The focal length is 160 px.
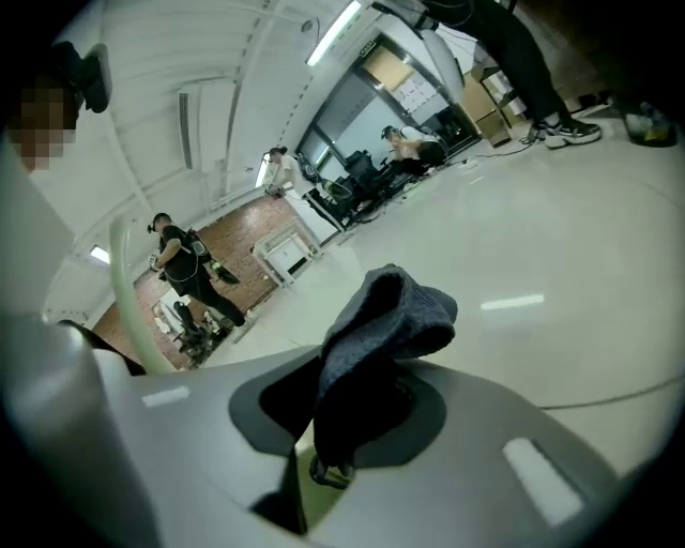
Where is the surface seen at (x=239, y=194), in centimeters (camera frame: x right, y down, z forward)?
(-279.4, -200.8, 368.0)

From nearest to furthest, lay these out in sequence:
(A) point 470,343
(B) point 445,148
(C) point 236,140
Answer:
(A) point 470,343
(B) point 445,148
(C) point 236,140

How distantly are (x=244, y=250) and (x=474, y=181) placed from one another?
4475 mm

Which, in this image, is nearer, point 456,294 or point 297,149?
point 456,294

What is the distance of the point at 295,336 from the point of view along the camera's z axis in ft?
1.817

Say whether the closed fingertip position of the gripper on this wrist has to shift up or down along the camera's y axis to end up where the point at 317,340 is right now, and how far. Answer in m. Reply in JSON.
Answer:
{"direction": "down", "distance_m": 0.153}

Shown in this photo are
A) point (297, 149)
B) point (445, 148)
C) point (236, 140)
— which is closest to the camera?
point (445, 148)

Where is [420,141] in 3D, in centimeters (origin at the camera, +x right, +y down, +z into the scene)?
(97.1, -161.3, 162.3)

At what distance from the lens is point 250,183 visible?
384.5 cm

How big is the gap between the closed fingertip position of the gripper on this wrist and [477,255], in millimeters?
332

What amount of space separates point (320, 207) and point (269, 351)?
1.680m

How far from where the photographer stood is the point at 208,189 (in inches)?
110.19

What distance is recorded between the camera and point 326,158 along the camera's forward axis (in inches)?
137.28

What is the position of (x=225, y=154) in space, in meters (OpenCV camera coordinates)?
(-2.225, -2.158, 2.262)

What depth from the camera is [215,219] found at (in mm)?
3461

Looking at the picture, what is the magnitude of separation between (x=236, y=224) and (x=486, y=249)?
4.866m

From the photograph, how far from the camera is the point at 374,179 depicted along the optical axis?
7.420 ft

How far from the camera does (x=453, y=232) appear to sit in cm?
40.4

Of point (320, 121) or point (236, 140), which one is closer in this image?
point (236, 140)

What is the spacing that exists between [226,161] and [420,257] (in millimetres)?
3884

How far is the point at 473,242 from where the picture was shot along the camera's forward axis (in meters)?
0.308

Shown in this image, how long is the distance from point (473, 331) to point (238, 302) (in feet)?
13.672

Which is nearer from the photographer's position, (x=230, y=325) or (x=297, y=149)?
(x=230, y=325)

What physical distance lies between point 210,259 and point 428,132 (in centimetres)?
307.0

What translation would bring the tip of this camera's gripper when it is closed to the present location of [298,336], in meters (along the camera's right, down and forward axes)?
(-0.156, 0.191, 0.441)

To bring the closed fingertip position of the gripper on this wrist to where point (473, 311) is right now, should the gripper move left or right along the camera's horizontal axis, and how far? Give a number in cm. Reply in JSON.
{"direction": "right", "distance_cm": 19.6}

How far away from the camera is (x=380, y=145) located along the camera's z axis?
8.799ft
